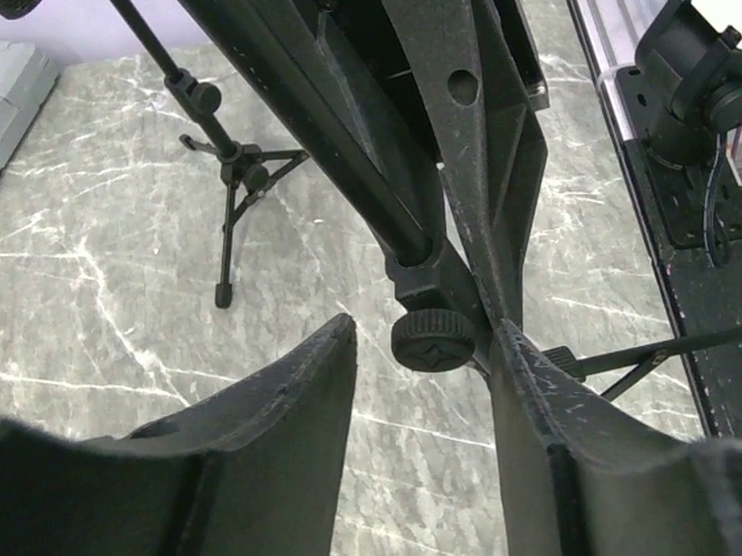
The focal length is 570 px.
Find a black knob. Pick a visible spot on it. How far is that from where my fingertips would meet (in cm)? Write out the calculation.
Where the fingertips would meet: pixel (424, 329), depth: about 14.9 cm
Black knob: pixel (431, 332), depth: about 14.5 cm
Forward = object depth - fingertip depth = 14.5 - 14.9 = -0.4 cm
Right of the fingertips: about 0.2 cm
Down from the fingertips: about 0.0 cm
Straight-line distance = sqrt(forward^2 + right^2 + down^2) = sqrt((-0.4)^2 + 0.2^2 + 0.0^2) = 0.4 cm
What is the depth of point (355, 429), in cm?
43.6
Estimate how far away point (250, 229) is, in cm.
52.6
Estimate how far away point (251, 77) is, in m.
0.11
